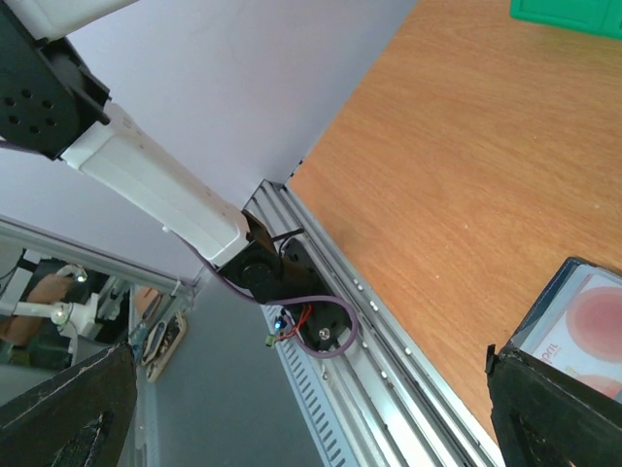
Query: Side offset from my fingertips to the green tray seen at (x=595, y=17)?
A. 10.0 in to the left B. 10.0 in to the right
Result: B
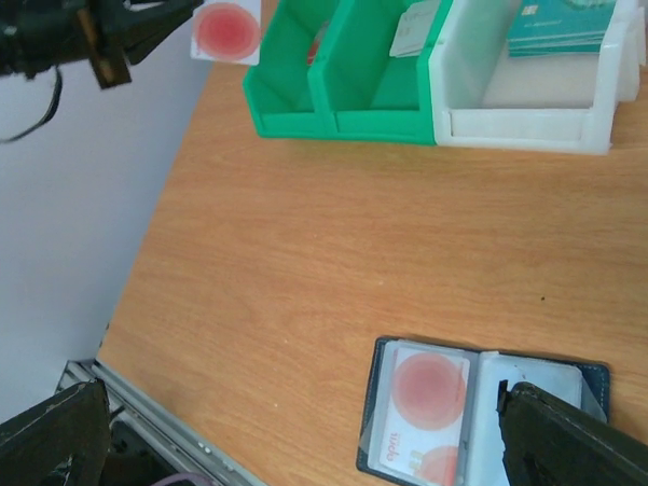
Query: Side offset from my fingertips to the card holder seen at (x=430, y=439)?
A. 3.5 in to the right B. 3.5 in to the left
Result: A
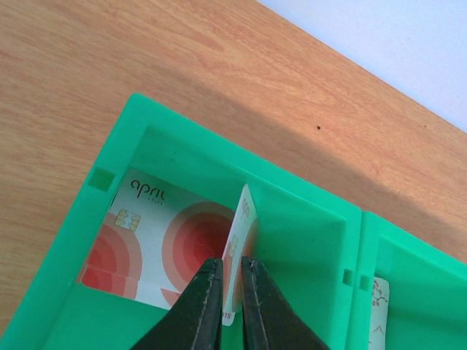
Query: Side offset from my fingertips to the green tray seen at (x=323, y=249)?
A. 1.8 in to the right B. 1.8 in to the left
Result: A
